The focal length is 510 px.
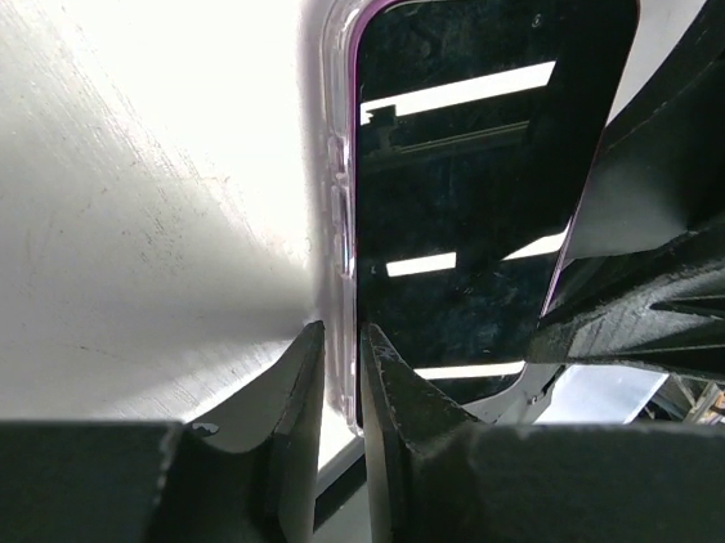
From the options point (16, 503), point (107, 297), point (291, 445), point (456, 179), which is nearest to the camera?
point (16, 503)

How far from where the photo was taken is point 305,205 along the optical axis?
0.125 metres

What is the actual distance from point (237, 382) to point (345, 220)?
2.14 inches

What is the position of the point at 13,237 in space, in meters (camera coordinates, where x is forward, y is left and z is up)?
(0.083, 0.059, 0.006)

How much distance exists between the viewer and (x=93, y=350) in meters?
0.104

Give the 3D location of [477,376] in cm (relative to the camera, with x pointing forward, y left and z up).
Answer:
(17.8, -4.0, -3.7)

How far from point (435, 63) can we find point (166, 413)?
10.6 cm

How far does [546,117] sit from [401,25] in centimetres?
4.6

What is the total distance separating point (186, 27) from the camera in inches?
3.40

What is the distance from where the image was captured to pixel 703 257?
122 millimetres

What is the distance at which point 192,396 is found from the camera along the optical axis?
0.427 ft

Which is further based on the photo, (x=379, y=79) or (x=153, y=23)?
(x=379, y=79)

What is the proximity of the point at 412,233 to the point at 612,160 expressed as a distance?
0.067 metres

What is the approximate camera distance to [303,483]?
8.8 cm

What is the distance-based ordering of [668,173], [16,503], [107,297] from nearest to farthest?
[16,503]
[107,297]
[668,173]

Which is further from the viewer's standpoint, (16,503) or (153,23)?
(153,23)

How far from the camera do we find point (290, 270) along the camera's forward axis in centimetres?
13.2

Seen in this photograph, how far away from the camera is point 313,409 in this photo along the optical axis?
0.351ft

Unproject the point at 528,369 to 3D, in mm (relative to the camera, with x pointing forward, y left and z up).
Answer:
(298, -97, -58)

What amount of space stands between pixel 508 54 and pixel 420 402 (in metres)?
0.079

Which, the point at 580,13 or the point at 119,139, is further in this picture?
the point at 580,13

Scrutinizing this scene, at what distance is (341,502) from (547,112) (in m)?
0.182

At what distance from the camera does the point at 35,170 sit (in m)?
0.081
